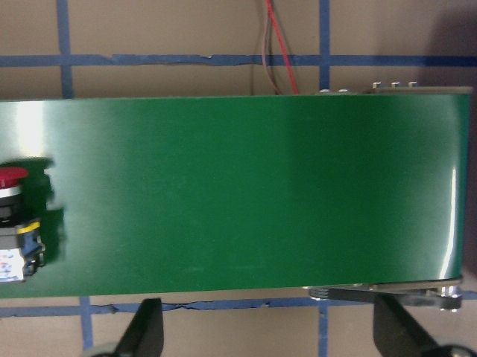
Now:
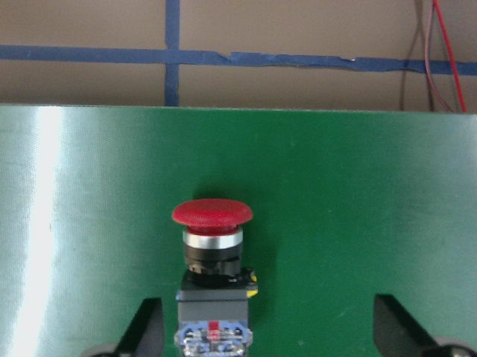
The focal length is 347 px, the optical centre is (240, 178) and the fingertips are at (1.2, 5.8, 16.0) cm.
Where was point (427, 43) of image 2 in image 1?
[264, 41]
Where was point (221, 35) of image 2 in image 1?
[103, 41]
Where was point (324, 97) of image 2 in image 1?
[187, 87]
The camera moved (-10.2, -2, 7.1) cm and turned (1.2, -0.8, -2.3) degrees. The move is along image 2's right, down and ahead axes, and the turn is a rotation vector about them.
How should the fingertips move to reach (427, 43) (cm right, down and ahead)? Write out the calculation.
Match in image 1: (264, 41)
Lens distortion: small
Without the rotation = (264, 41) rotated by (-1.2, 0.8, 2.3) degrees = (274, 50)
Parallax in x = 274 − 427 = -153 px
Pixels from centre = 274 − 240 = 34 px
Depth = (focal length × move right − pixels from centre × move ahead) / parallax = (347 × (-10.2) − 34 × 7.1) / (-153) = (-3539.4 − 241.4) / (-153) = -3780.8 / (-153) = 24.7 cm
Right of the camera = (x − centre x) × depth / focal length = (427 − 240) × 24.7 / 347 = 13.3 cm
Down from the camera = (y − centre y) × depth / focal length = (43 − 178) × 24.7 / 347 = -9.6 cm
From the fingertips = (right, down, depth) − fingertips = (13.3, -9.6, 24.7) − (1.2, 5.8, 16.0) = (12.1, -15.4, 8.7) cm
Between the fingers? no
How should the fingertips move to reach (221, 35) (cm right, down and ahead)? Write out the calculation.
Match in image 1: (103, 41)
Lens distortion: small
Without the rotation = (103, 41) rotated by (-1.2, 0.8, 2.3) degrees = (115, 45)
Parallax in x = 115 − 221 = -106 px
Pixels from centre = 115 − 240 = -125 px
Depth = (focal length × move right − pixels from centre × move ahead) / parallax = (347 × (-10.2) − (-125) × 7.1) / (-106) = (-3539.4 − (-887.5)) / (-106) = -2651.9 / (-106) = 25.0 cm
Right of the camera = (x − centre x) × depth / focal length = (221 − 240) × 25.0 / 347 = -1.4 cm
Down from the camera = (y − centre y) × depth / focal length = (35 − 178) × 25.0 / 347 = -10.3 cm
From the fingertips = (right, down, depth) − fingertips = (-1.4, -10.3, 25.0) − (1.2, 5.8, 16.0) = (-2.6, -16.1, 9.0) cm
Between the fingers? no
